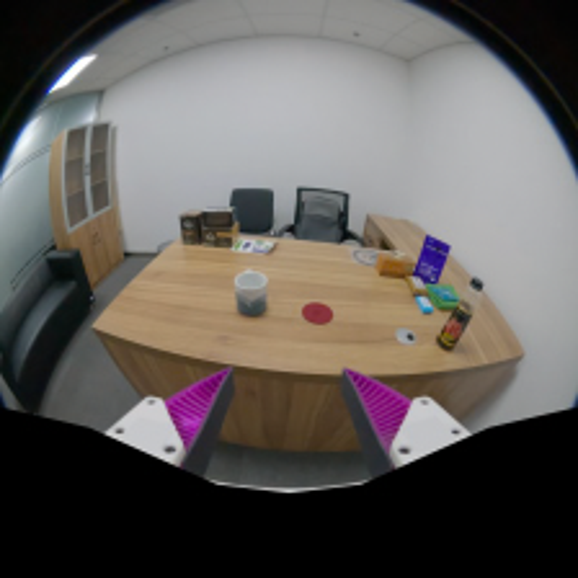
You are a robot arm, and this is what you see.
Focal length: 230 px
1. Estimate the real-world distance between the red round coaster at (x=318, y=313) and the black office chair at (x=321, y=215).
44.2 in
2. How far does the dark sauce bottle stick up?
8.6 in
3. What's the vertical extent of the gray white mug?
3.7 in
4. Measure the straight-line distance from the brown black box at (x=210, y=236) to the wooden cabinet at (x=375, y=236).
44.6 in
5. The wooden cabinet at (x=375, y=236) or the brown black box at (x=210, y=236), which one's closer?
The brown black box
